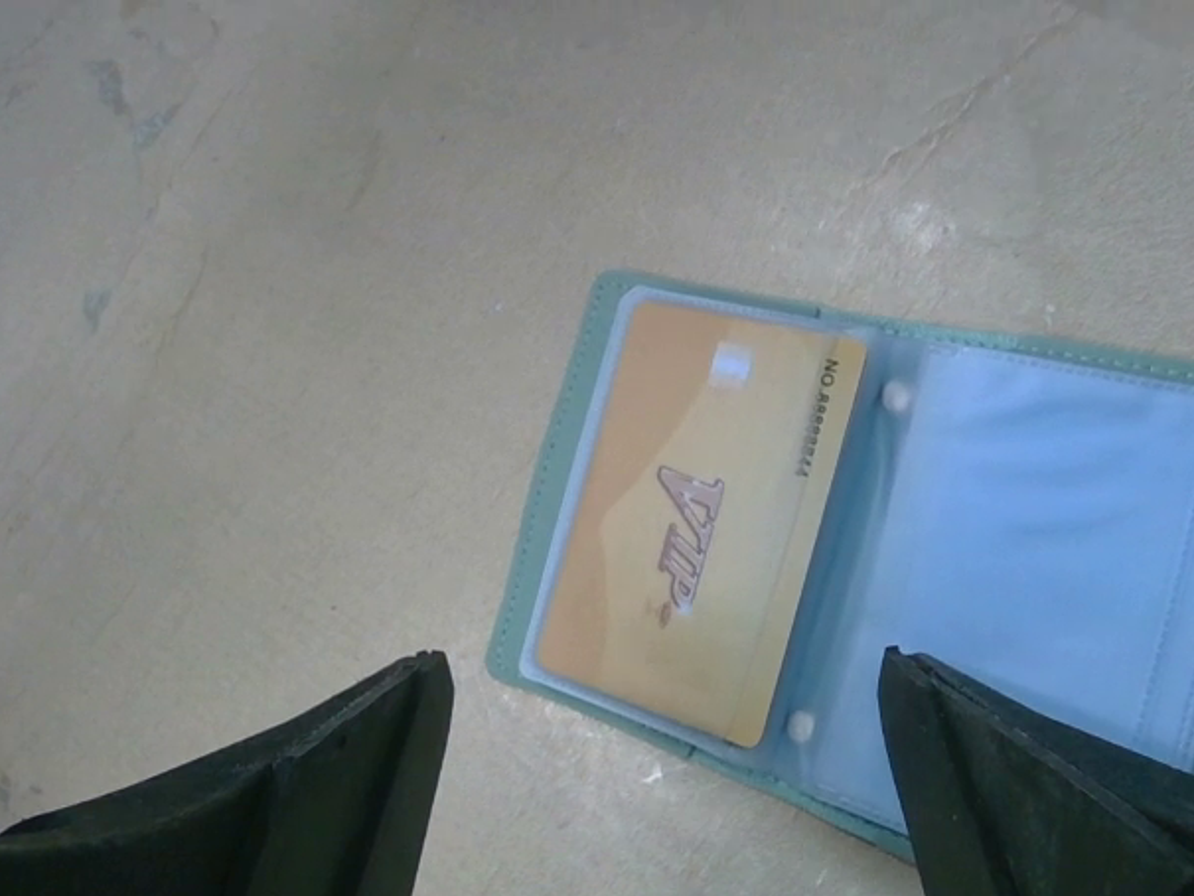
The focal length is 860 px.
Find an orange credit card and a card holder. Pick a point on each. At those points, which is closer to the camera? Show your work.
Orange credit card: pixel (693, 533), depth: about 18.3 cm
Card holder: pixel (1082, 523), depth: about 15.6 cm
Depths: 15.6 < 18.3
Closer to the camera: card holder
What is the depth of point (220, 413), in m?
0.279
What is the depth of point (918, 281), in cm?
18.5
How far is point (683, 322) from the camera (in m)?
0.190
